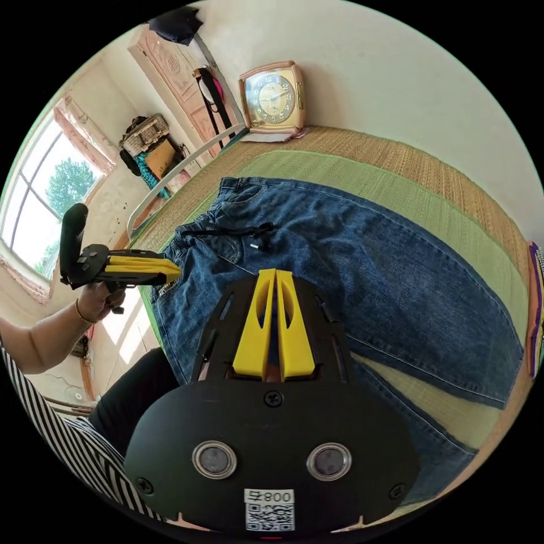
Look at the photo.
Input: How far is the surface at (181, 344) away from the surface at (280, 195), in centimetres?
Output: About 42.8 cm, straight-line.
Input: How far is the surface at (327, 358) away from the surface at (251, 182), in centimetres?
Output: About 50.1 cm, straight-line.
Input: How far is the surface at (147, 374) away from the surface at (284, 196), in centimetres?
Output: About 55.7 cm, straight-line.
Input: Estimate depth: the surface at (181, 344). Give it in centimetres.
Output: Close to 28.5 cm.
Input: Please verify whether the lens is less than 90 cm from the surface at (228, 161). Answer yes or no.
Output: yes
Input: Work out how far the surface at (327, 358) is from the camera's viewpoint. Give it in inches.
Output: 2.5 in.
